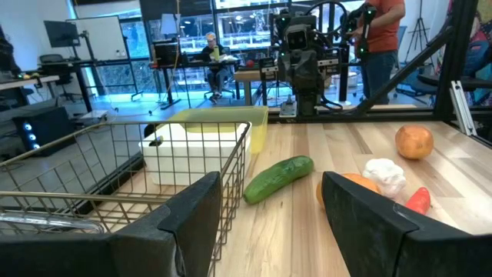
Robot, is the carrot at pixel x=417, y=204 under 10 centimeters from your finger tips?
no

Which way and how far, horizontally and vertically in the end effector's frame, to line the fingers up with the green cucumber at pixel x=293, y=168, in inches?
right by 2.6 inches and down by 5.4 inches

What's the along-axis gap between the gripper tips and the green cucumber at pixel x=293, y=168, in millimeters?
approx. 292 millimeters

